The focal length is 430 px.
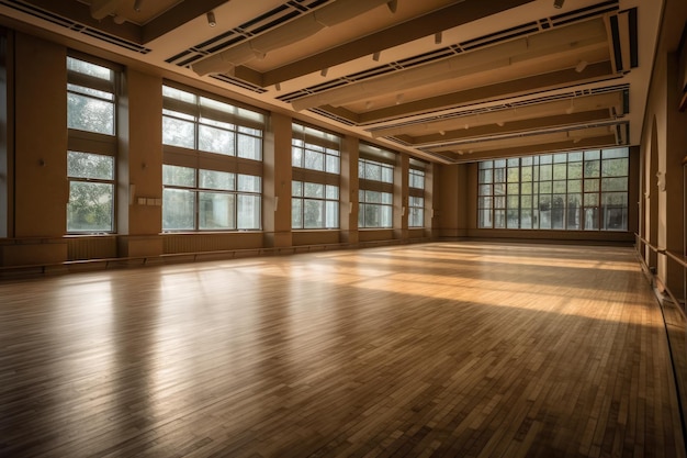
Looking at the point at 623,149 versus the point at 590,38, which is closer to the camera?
the point at 590,38

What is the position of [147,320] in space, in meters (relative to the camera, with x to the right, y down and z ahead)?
(-2.56, 1.19, 5.58)

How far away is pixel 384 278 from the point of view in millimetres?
9875

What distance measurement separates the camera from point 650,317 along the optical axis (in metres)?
6.01

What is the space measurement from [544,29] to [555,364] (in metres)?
7.53

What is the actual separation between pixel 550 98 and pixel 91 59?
1349 cm

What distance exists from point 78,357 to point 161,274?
6.44 meters

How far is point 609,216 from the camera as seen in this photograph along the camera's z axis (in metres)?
24.1

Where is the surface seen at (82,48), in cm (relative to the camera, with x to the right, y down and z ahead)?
(-637, -440, 1043)

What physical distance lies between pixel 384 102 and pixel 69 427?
14964mm

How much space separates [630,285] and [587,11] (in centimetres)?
563

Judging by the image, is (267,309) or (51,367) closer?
(51,367)

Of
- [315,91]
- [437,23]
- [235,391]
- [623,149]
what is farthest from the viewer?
[623,149]

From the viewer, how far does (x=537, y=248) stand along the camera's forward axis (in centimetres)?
2081

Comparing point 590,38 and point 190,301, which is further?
point 590,38

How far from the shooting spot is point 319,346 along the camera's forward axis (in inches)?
177

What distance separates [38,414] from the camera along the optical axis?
285cm

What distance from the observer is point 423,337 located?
16.0 ft

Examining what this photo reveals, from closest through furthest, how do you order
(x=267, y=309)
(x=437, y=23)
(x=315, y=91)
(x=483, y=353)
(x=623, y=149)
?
(x=483, y=353)
(x=267, y=309)
(x=437, y=23)
(x=315, y=91)
(x=623, y=149)

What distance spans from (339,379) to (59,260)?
9.47 m

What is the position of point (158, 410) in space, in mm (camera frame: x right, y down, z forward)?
(-1272, 1245, 2934)

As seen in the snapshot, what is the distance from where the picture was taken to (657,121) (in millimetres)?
9344

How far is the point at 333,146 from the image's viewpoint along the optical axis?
64.6ft
